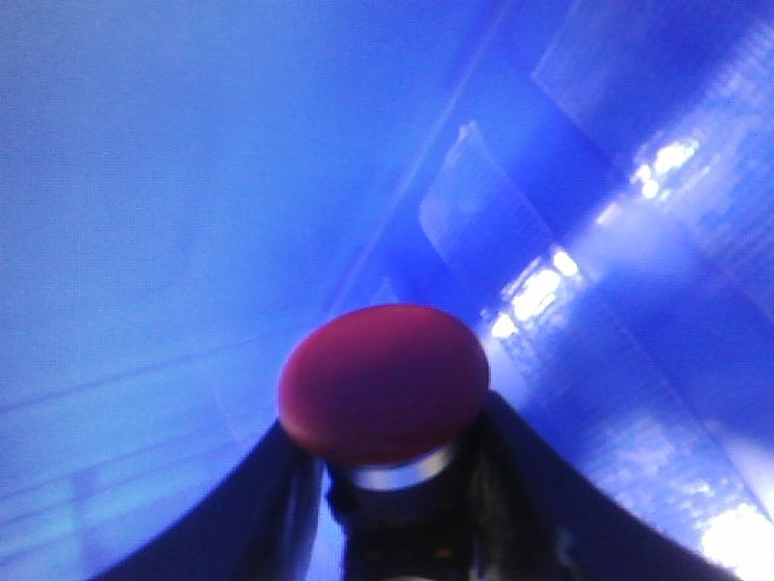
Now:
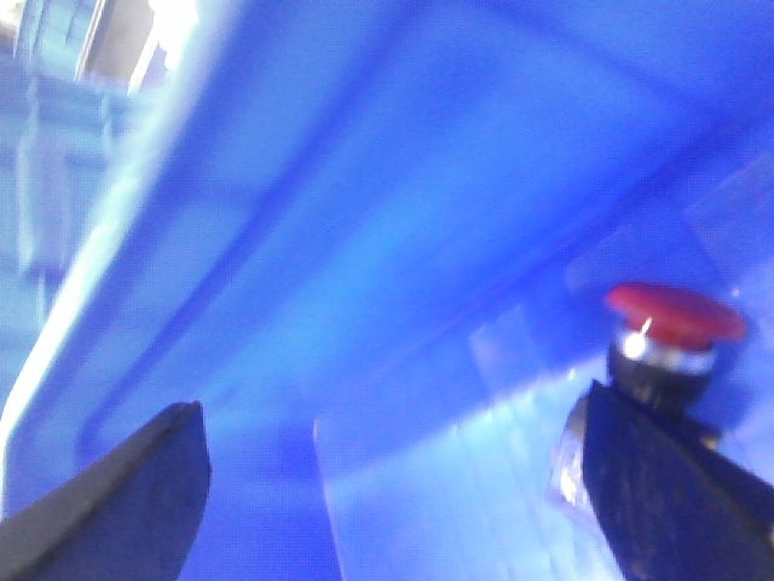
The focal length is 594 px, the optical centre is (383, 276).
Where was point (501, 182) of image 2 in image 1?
[203, 119]
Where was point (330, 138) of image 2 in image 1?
out of view
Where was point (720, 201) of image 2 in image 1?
[583, 42]
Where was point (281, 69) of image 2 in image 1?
out of view
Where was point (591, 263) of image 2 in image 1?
[455, 196]
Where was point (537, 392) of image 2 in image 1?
hidden
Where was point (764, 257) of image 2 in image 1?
[670, 112]
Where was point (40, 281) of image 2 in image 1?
out of view
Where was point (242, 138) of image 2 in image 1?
out of view
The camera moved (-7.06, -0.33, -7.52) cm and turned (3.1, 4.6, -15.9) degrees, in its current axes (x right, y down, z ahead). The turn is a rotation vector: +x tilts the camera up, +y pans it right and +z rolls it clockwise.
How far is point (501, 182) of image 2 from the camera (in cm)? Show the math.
Match in image 1: (203, 119)
Lens distortion: small
Without the rotation = (203, 119) rotated by (-3.1, -4.6, 15.9) degrees = (200, 99)
Shift in x = 200 - 501 = -301 px
Pixels from centre = 200 - 383 = -183 px
Depth = (focal length · move right - pixels from centre · move ahead) / shift = (594 · (-7.06) - (-183) · (-7.52)) / (-301) = (-4193.64 - 1376.16) / (-301) = -5569.8 / (-301) = 18.5 cm
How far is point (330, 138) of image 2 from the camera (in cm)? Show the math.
Match in image 1: out of view, so can't triangulate
Depth by eye ≈ 14.7 cm
